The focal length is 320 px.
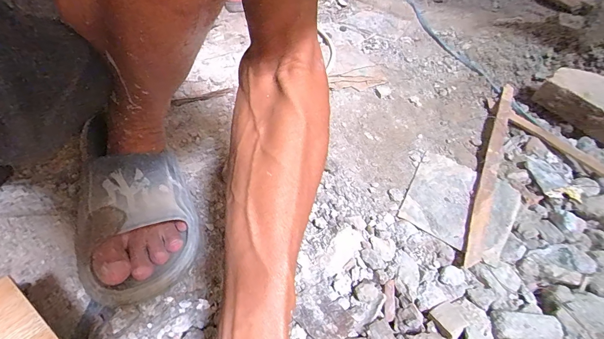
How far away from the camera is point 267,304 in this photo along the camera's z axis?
0.663ft

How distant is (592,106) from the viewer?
587mm

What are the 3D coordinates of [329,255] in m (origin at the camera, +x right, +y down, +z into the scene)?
(0.033, 0.105, 0.389)

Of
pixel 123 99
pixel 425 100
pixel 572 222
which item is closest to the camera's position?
pixel 123 99

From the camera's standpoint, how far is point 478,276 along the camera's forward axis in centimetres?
40.5

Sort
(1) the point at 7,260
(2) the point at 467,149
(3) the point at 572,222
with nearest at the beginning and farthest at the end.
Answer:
(1) the point at 7,260
(3) the point at 572,222
(2) the point at 467,149

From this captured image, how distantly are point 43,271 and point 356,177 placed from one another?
0.405 meters

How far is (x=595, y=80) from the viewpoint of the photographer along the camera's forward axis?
597 millimetres

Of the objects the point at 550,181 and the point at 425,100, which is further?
the point at 425,100

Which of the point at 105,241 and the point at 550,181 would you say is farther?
the point at 550,181

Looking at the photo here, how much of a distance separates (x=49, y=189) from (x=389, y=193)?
1.546 feet

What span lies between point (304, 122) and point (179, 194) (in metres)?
0.220

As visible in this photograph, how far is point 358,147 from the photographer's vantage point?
0.541 m

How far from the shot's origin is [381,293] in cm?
37.1

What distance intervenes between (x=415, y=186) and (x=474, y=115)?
25.6 centimetres

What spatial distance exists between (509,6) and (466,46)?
428 mm

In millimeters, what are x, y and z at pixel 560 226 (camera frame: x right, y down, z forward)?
(376, 84, 465)

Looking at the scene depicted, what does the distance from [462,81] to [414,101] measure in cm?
16.1

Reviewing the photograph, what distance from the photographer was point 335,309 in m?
0.351

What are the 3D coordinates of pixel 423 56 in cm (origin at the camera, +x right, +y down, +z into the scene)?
(29.1, -27.0, 76.3)

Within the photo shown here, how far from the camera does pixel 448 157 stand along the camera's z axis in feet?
1.755

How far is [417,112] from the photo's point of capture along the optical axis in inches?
23.97

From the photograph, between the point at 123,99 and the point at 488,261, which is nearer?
the point at 123,99
